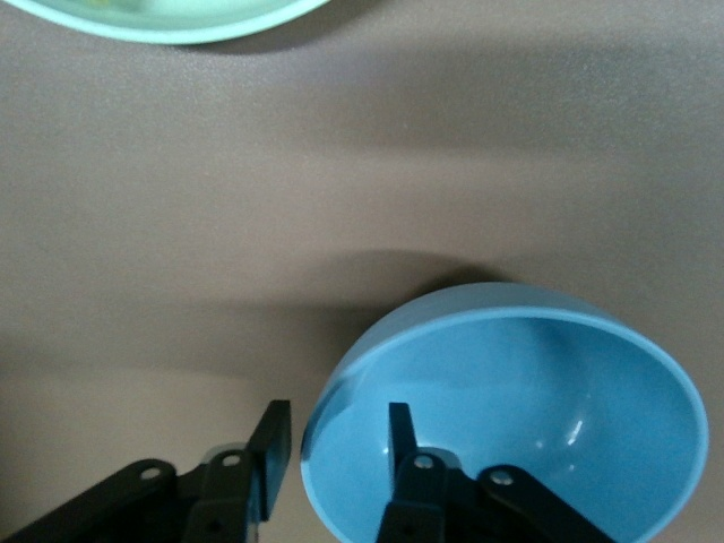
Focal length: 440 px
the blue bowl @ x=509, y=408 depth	0.199 m
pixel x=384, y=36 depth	0.142 m
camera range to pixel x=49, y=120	0.158 m
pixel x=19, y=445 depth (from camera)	0.232 m
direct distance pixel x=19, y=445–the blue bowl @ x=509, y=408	0.253 m
